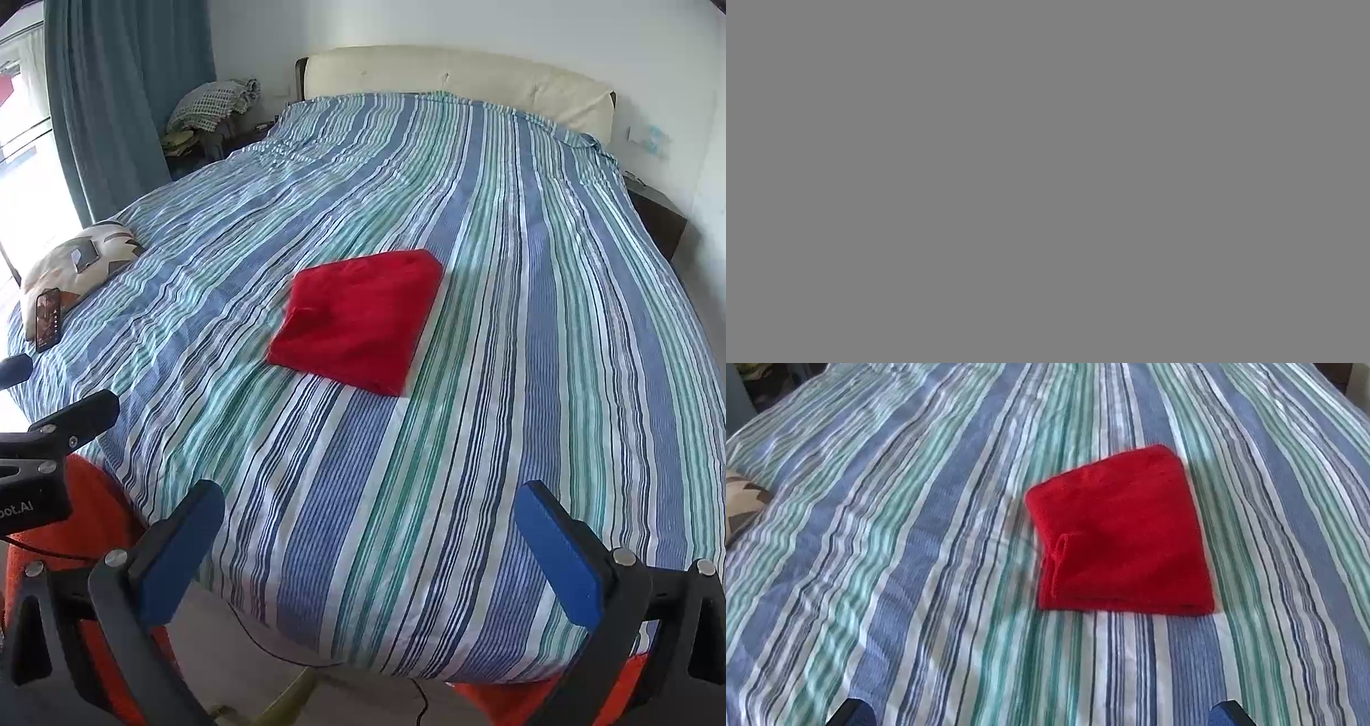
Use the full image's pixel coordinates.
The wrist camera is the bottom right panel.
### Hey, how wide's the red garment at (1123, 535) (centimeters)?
19.3 centimeters or so.

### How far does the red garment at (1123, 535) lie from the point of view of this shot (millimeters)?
447 millimeters or so.

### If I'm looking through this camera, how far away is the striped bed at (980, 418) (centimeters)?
I'd estimate 71.0 centimeters.

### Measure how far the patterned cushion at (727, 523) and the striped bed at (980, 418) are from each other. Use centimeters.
Best guess: 51.6 centimeters.

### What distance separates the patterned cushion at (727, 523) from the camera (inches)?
21.6 inches, roughly.

